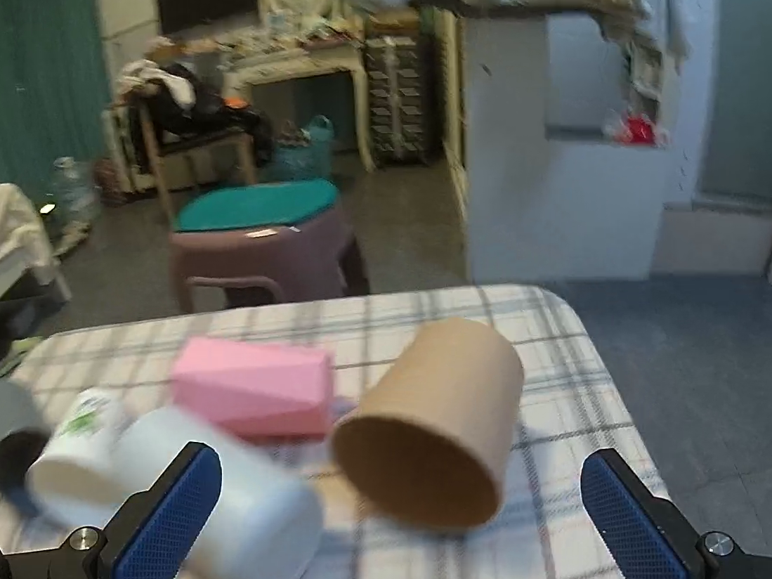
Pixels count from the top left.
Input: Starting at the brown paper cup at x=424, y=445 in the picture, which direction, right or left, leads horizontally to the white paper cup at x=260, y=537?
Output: left
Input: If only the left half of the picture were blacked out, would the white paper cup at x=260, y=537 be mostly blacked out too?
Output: yes
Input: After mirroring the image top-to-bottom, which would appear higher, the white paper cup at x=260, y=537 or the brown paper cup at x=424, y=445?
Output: the white paper cup
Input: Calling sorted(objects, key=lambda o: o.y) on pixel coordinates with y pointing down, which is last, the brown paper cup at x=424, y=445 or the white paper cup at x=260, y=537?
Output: the white paper cup
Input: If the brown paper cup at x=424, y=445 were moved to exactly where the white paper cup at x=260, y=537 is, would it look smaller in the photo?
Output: no
